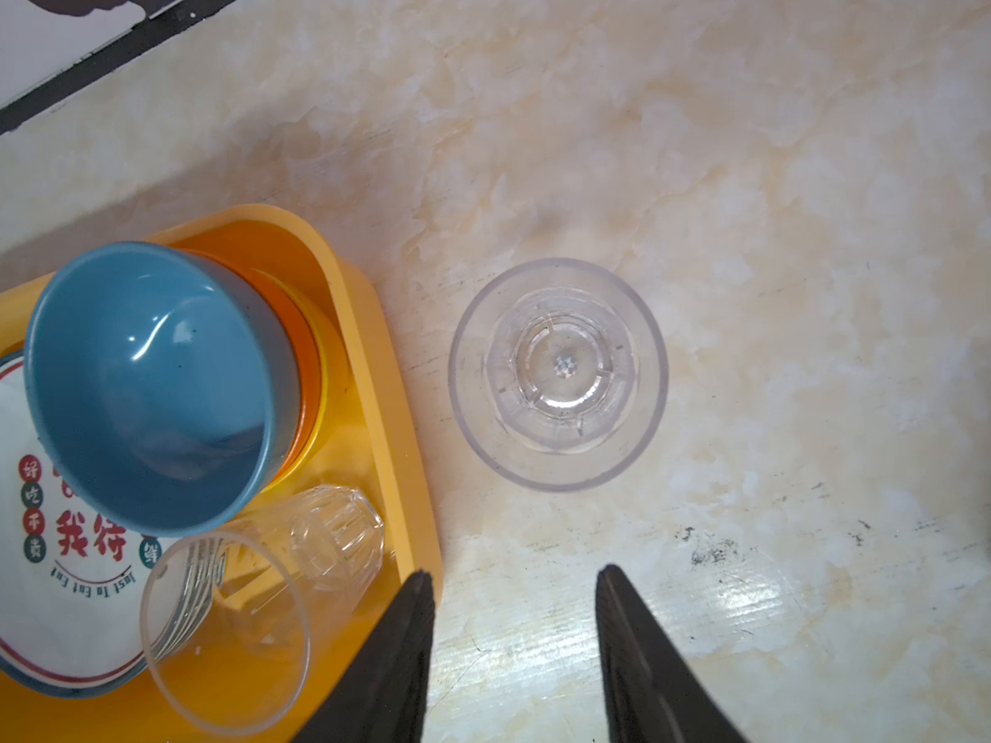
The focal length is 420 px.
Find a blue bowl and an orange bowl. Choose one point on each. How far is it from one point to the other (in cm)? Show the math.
Blue bowl: pixel (153, 386), depth ≈ 20.8 cm
Orange bowl: pixel (302, 335), depth ≈ 19.4 cm
Difference across the image ≈ 8.5 cm
Depth difference = 20.8 - 19.4 = 1.4 cm
Straight-line distance = √(difference across the image² + depth difference²) = √(8.5² + 1.4²) = 8.6 cm
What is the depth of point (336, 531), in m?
0.226
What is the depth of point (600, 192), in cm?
24.2
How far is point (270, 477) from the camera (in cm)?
17.7
